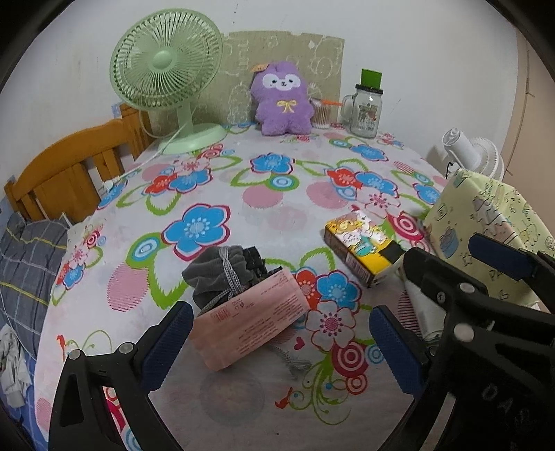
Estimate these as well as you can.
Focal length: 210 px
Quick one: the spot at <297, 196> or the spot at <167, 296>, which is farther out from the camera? the spot at <297, 196>
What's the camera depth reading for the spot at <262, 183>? roughly 30.0cm
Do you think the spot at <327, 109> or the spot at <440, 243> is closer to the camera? the spot at <440, 243>
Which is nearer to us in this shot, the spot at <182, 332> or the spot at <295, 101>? the spot at <182, 332>
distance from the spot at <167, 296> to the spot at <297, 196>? roughly 19.8cm
